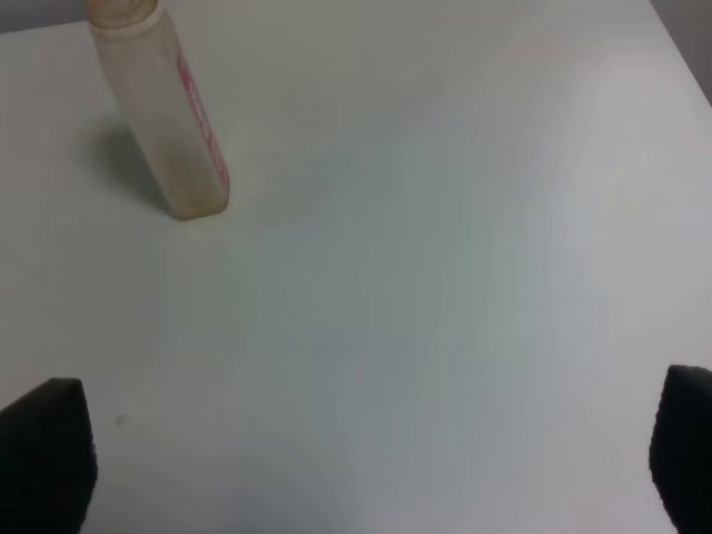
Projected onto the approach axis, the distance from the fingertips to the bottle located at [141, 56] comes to 24.8 cm.
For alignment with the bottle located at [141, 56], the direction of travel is left.
